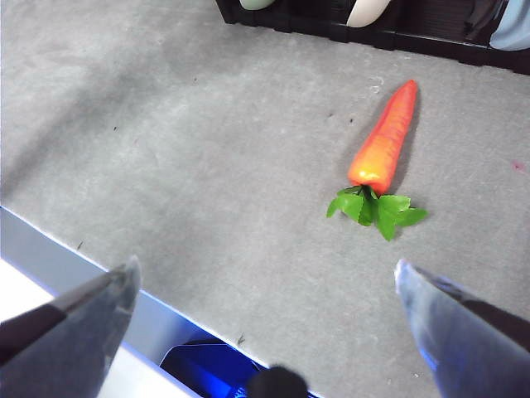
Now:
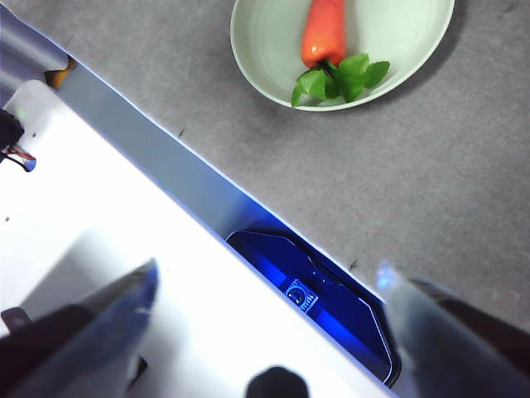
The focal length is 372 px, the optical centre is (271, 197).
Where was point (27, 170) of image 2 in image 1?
out of view
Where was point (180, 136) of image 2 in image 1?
[79, 249]
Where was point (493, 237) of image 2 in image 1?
[347, 291]
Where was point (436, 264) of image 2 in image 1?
[307, 324]
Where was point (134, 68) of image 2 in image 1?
[37, 195]
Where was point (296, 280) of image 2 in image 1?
[241, 389]
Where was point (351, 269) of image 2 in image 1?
[238, 344]
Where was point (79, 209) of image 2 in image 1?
out of view
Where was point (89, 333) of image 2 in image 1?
on the gripper
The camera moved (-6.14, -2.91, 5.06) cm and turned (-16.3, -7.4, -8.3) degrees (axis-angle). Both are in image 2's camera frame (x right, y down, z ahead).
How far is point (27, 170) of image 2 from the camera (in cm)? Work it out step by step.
In image 1: out of view, so can't triangulate
Depth ≈ 44.9 cm
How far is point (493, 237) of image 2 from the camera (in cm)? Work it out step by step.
In image 1: (347, 291)
Lens distortion: small
With the camera's turn undone = (347, 291) rotated by (16.3, 7.4, 8.3) degrees = (388, 198)
Disparity in x = 388 − 493 = -105 px
Pixels from centre = 388 − 271 = 117 px
Depth = (focal length × move right − pixels from centre × move ahead) / disparity = (372 × (-6.14) − 117 × 5.06) / (-105) = (-2284.08 − 592.02) / (-105) = -2876.1 / (-105) = 27.4 cm
